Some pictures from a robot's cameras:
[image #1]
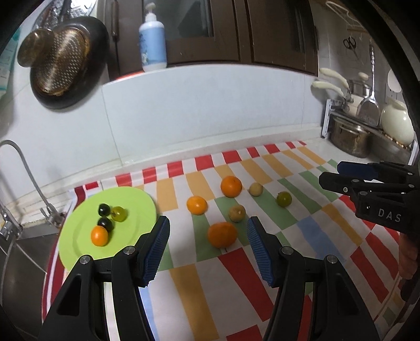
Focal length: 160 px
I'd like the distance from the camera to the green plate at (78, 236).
224 millimeters
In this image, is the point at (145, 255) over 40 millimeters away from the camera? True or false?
true
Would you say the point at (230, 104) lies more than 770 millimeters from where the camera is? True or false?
false
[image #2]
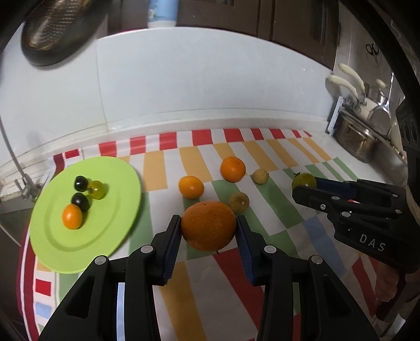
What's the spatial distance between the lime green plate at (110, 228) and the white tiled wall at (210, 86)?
317 millimeters
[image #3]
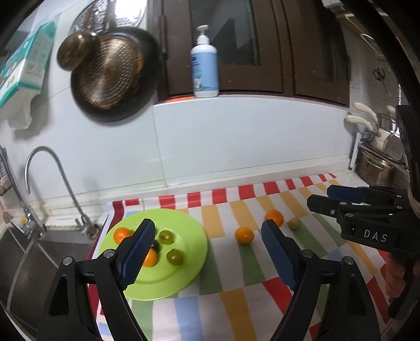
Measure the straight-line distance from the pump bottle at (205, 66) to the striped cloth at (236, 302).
446 millimeters
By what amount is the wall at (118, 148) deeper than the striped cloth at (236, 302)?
158 millimeters
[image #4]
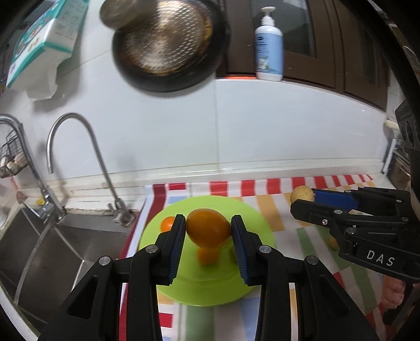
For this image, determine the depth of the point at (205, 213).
119 millimeters
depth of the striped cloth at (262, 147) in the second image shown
349 millimeters
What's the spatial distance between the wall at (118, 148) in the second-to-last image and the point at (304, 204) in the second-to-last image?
485 millimeters
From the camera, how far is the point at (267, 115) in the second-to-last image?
366 millimeters
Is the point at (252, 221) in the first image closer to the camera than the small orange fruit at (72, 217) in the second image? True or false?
true
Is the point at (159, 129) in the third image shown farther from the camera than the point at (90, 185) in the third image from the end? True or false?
true
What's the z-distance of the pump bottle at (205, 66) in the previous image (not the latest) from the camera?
294 millimeters
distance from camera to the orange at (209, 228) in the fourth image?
111 millimeters
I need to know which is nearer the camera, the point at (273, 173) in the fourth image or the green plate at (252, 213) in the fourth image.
the green plate at (252, 213) in the fourth image
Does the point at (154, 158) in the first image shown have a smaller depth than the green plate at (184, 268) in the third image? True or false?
false
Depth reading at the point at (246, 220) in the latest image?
281 millimeters
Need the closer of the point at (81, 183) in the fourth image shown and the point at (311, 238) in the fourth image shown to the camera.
the point at (311, 238) in the fourth image shown
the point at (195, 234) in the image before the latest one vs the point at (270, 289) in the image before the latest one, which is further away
the point at (195, 234) in the image before the latest one
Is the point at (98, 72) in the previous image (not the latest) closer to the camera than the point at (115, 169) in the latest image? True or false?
true
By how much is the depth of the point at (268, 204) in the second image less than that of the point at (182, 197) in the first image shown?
88 millimeters
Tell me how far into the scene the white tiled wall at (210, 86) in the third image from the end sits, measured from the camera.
305 millimeters
